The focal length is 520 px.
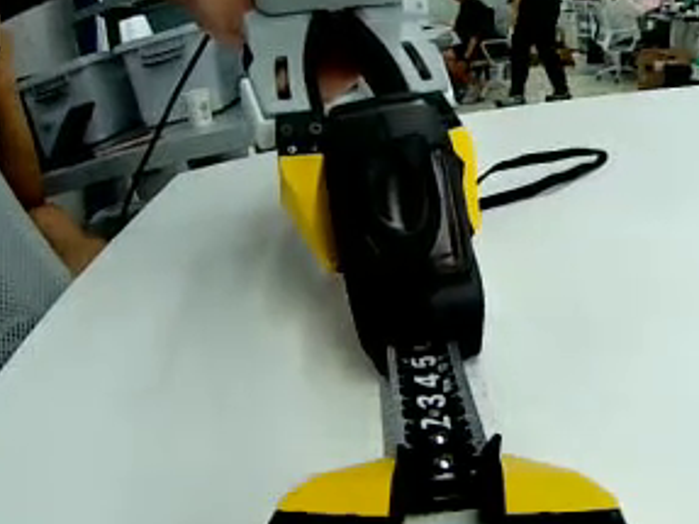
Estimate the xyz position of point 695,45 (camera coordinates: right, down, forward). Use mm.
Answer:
(3085, -1970, 3611)

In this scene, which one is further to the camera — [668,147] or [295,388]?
[668,147]

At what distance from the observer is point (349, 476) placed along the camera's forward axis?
103 mm

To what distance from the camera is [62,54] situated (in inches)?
80.64

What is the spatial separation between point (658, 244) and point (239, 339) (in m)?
0.191

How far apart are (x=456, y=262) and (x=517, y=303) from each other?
0.054m

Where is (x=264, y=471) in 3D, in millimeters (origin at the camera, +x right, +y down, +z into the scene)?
(-27, 62, 143)

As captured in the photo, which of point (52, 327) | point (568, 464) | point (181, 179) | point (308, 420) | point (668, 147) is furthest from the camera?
point (181, 179)

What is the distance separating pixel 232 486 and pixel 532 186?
0.230 meters

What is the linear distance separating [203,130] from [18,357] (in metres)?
0.878

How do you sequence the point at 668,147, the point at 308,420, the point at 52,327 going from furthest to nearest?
the point at 668,147 → the point at 52,327 → the point at 308,420

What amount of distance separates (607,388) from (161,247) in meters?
0.289

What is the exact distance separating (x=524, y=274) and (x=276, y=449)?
0.128 meters

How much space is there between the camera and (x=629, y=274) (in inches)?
7.55

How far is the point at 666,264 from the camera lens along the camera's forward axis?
0.190m

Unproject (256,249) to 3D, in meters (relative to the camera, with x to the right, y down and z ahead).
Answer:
(-0.054, -0.006, 0.299)

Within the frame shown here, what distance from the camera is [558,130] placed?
41.1 centimetres

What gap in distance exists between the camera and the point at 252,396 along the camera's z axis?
7.00 inches

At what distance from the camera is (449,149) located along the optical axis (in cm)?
16.6

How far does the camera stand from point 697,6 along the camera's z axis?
3750mm

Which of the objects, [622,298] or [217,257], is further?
[217,257]

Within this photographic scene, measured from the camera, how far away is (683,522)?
0.299 feet

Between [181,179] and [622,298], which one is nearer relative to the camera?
[622,298]
